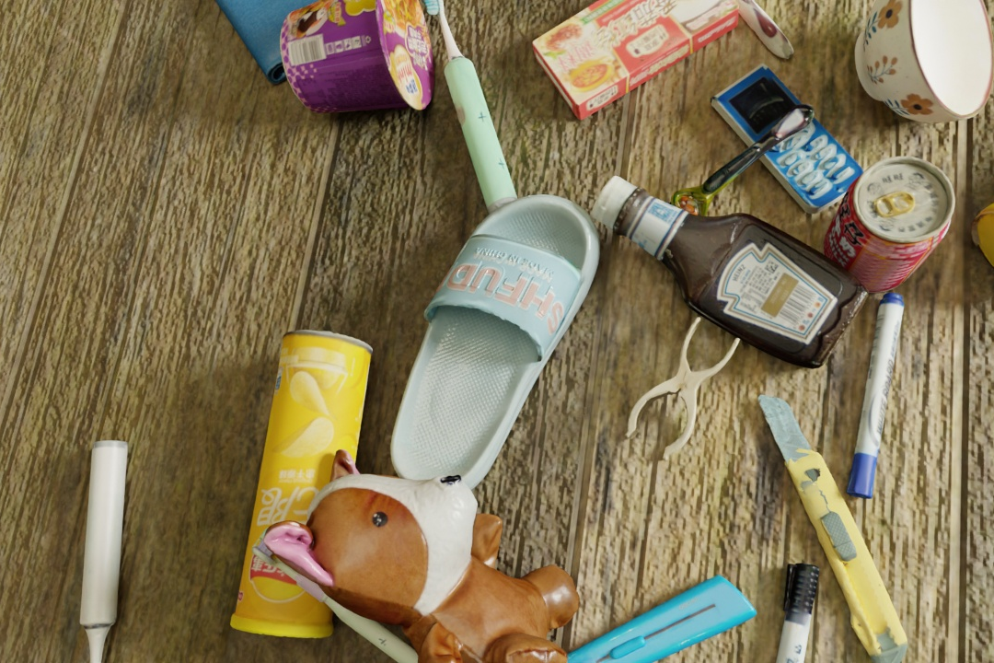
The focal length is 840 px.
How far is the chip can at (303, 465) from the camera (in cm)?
61.9
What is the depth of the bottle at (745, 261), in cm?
60.6
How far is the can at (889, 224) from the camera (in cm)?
57.5
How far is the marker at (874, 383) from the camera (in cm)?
58.4
